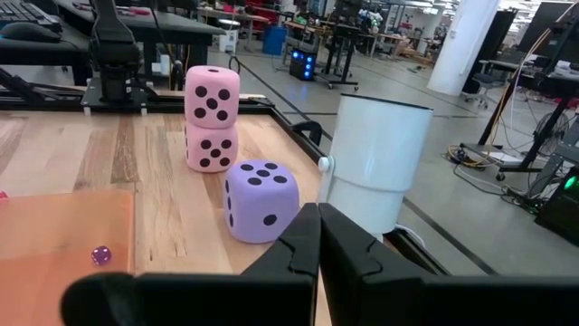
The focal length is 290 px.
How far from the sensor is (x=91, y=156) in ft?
1.578

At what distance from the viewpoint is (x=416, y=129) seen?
30.8 cm

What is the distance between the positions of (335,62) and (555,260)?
3.897 m

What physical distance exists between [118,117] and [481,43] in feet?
18.369

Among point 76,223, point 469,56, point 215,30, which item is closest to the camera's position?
point 76,223

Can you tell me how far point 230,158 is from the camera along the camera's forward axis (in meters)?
0.492

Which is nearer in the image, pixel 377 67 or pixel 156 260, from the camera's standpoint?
pixel 156 260

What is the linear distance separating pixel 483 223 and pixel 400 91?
3.132 metres

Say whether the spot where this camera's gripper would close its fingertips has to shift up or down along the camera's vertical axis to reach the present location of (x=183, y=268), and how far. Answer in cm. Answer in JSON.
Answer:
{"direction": "down", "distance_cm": 9.6}

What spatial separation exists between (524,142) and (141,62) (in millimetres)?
4033

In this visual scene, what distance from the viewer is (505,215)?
2.203 metres

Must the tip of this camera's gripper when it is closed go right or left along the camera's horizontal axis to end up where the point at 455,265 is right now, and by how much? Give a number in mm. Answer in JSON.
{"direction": "right", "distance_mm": 912}

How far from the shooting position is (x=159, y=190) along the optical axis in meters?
0.433

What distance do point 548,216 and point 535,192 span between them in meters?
0.324

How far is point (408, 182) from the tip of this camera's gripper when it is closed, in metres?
0.252

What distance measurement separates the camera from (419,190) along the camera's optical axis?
2.317m

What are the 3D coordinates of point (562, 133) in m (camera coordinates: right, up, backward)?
(2.567, 0.284, -2.747)

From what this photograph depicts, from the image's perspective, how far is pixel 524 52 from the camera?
2.704 meters

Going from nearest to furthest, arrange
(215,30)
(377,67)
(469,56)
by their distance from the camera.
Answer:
(215,30) → (469,56) → (377,67)

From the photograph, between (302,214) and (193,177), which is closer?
(302,214)

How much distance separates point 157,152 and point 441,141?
139.17 inches

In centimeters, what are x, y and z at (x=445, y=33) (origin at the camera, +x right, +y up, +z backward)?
(273.1, 229.3, -512.1)

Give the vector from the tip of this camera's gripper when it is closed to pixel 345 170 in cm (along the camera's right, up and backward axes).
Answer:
(5.2, 1.1, -22.4)

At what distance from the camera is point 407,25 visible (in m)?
5.278

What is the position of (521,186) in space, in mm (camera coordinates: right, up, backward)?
(2104, -203, -2646)

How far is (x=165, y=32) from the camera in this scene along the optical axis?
3.359ft
